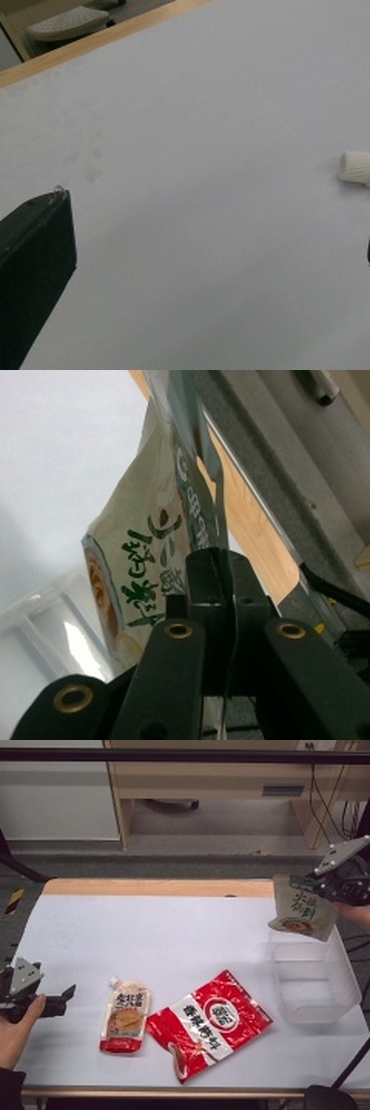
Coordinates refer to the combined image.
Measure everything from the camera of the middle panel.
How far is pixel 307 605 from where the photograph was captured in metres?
1.319

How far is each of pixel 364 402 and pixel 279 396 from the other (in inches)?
18.09

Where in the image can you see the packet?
[147, 562]

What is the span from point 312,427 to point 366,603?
88.1 cm

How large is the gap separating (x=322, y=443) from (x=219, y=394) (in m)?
0.587

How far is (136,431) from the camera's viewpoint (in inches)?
15.84

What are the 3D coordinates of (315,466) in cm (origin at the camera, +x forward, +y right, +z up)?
(153.8, 60.0, 40.8)

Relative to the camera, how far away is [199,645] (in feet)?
0.217

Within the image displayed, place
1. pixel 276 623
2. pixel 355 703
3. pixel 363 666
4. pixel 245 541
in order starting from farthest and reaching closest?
pixel 363 666 → pixel 245 541 → pixel 276 623 → pixel 355 703

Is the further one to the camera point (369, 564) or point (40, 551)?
point (369, 564)

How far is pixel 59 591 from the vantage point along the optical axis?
31.7 cm

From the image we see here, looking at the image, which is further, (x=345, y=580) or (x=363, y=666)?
(x=345, y=580)

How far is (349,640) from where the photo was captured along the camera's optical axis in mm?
1309

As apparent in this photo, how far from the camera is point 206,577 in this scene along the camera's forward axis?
91 millimetres

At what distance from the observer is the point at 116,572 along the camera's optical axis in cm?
17.6

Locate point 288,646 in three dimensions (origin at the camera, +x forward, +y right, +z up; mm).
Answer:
(65, 20, -18)

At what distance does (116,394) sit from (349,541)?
1.397 meters

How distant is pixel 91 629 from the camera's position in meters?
0.322
